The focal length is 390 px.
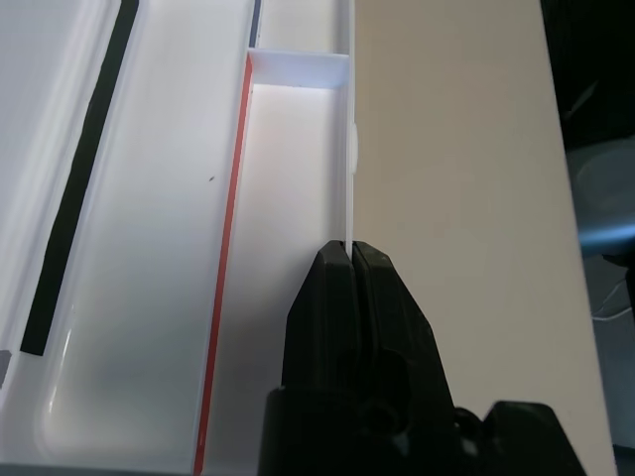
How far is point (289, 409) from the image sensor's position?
5.9cm

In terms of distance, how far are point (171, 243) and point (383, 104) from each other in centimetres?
9.4

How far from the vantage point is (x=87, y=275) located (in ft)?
0.378

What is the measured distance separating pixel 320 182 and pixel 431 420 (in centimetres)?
8.6

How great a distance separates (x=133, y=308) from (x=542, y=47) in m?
0.184

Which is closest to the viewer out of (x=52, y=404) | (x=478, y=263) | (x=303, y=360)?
(x=303, y=360)

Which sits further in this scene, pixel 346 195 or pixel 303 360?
pixel 346 195

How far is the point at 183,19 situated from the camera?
148 mm

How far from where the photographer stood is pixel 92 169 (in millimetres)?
125

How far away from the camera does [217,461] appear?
0.336 ft

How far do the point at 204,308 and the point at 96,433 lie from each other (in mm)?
41

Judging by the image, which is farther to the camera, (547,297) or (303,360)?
(547,297)

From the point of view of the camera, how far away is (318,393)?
0.202 ft

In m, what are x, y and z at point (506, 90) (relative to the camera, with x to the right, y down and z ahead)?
(0.075, -0.059, 0.155)

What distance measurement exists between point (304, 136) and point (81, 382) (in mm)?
100

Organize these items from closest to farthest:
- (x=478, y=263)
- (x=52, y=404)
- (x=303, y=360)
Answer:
(x=303, y=360)
(x=52, y=404)
(x=478, y=263)

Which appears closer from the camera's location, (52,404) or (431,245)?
(52,404)

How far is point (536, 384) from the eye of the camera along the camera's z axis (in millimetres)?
118

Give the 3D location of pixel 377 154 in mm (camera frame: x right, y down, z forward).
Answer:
(22, -31, 145)

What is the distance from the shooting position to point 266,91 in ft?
0.468

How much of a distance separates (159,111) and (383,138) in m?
0.080

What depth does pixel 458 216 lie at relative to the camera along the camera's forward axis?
136 millimetres

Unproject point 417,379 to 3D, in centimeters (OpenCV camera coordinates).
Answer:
(1.8, 2.5, 6.9)
